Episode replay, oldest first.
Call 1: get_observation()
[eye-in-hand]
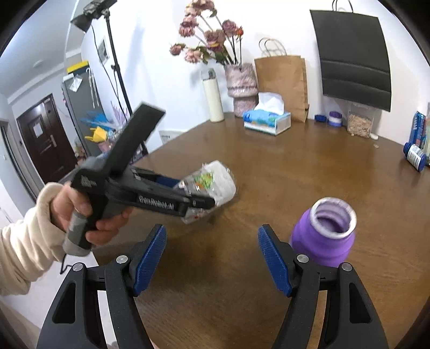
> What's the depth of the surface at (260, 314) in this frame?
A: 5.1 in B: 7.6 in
A
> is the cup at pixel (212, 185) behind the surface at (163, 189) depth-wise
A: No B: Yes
B
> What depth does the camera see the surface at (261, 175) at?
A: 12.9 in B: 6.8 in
A
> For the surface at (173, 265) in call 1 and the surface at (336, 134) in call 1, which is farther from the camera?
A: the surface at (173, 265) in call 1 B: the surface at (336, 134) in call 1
B
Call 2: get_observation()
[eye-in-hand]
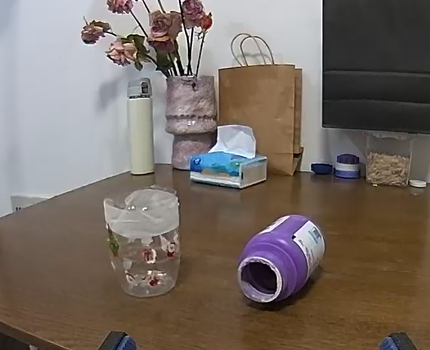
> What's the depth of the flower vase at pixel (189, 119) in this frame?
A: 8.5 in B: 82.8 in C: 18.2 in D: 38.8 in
D
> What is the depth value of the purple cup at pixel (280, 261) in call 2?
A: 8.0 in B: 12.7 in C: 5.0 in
B
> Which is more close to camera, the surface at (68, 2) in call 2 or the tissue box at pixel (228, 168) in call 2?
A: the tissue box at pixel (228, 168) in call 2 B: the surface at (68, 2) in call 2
A
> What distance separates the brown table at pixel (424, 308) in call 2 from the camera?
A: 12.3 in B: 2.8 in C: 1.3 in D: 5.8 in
A
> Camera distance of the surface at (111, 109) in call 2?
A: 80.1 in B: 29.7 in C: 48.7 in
C
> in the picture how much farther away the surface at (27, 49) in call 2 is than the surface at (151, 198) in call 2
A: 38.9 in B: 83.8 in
A
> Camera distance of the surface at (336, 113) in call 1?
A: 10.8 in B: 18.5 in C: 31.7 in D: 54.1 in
B
